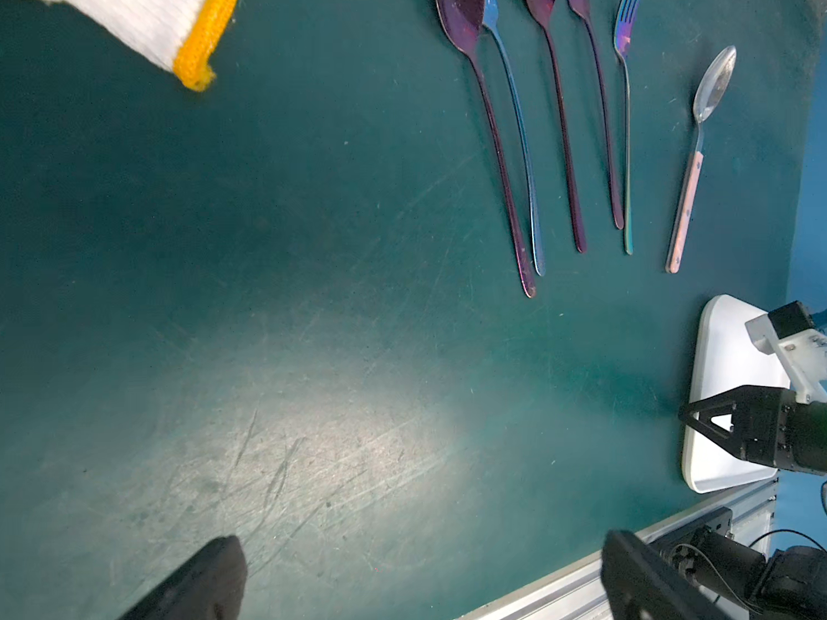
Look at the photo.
<question>Along the hand's own axes, what displacement gets it to the iridescent fork near (627, 37)? Give it in centimeters. Number only. Count right and up and forward as positive.</question>
<answer>[+17.0, +14.2, +31.6]</answer>
<question>The silver spoon near (686, 197): still ahead of the fingertips after they advance 20 cm in the direction they face?</question>
<answer>yes</answer>
<question>Sideways, where's the silver spoon near (686, 197) compared to the fingertips? Give it in centimeters. Number only. Positive means right.</question>
<answer>+26.6</answer>
<question>What up/down adjustment of the end effector, in its own frame, centers it on the silver spoon near (686, 197)? Give it in centimeters. Number only. Count up as positive.</question>
<answer>+1.7</answer>
